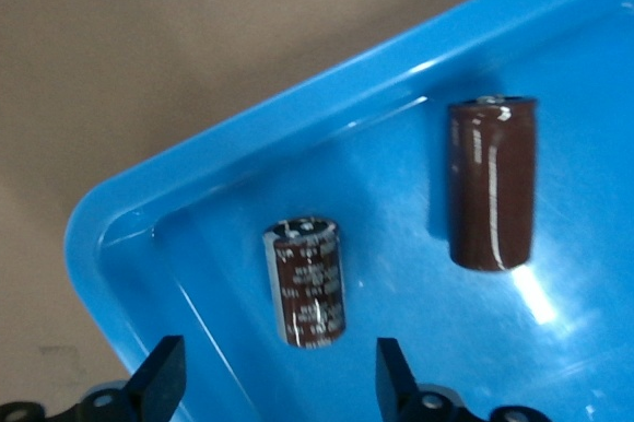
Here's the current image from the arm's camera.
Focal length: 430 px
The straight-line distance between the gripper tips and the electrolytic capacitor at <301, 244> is 5.1 centimetres.
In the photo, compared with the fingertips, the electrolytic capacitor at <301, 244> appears higher.
